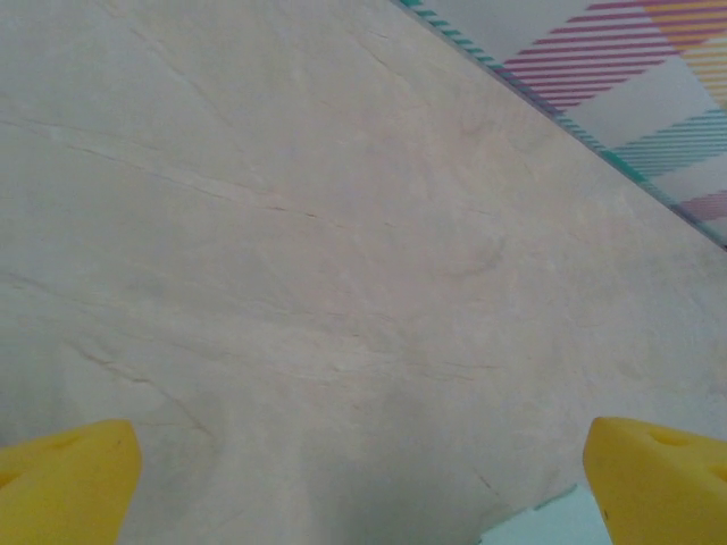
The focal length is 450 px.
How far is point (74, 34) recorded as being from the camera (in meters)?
0.146

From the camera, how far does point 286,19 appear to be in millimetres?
202

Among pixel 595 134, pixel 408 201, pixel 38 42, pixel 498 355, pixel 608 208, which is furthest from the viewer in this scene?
pixel 595 134

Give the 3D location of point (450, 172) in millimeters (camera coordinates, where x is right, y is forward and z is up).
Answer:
(53, 255, 58)

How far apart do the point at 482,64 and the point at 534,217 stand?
12.4cm

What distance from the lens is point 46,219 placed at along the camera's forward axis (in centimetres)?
13.2

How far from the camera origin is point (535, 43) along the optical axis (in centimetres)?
31.1

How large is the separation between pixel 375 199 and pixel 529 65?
206mm

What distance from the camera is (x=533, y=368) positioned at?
270 mm

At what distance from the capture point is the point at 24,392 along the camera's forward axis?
121 mm

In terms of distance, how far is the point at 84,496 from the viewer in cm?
7.7

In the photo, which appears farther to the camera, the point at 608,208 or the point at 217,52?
the point at 608,208

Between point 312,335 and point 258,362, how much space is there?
2.6 cm

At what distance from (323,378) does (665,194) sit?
51.5 centimetres

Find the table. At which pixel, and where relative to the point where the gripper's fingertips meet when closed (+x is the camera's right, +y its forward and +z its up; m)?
(284, 227), offset (-0.030, 0.089, 0.054)

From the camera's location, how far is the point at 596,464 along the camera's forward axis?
9.0 centimetres

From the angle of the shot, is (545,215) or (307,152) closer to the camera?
(307,152)

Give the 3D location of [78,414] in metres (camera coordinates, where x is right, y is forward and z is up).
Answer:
(-0.081, 0.128, -0.041)
